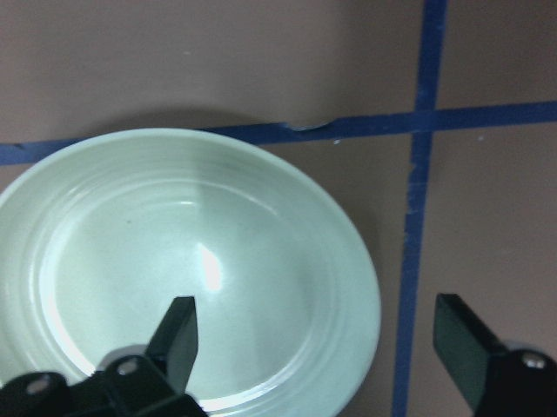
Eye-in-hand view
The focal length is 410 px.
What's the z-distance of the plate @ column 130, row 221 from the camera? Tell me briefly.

Around 19.8 centimetres.

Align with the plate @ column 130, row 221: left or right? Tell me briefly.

That's left.

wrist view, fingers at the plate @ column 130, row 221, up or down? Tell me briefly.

It's up.

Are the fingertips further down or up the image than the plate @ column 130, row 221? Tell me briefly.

The fingertips are further down in the image.

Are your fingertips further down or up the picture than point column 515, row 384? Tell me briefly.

The fingertips are further up in the picture.

